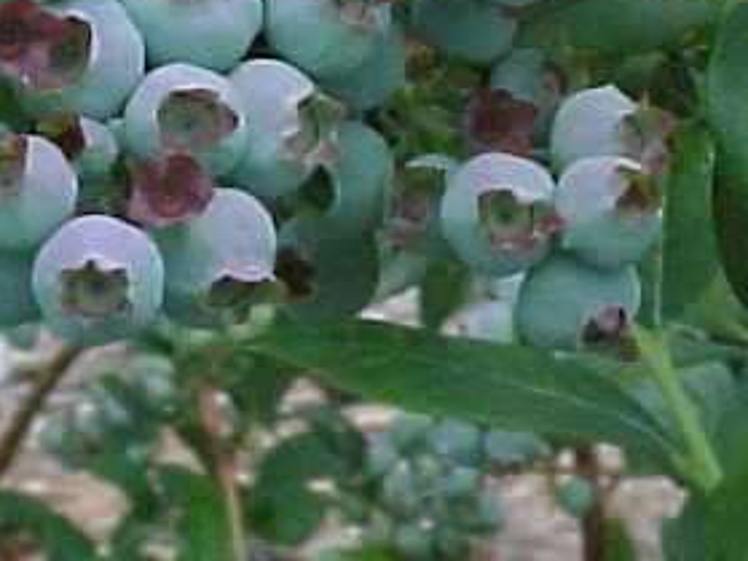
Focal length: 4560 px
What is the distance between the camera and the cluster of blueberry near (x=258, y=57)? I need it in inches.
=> Estimated at 15.4 in.
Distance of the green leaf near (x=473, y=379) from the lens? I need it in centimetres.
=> Approximately 48.6 cm.
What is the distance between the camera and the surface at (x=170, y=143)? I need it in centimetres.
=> The surface at (x=170, y=143) sits about 38.3 cm away.
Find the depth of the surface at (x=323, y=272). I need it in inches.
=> It's roughly 16.2 in from the lens.
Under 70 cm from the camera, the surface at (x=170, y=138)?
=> Yep
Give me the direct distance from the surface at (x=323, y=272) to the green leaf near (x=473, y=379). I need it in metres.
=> Best guess: 0.079 m.
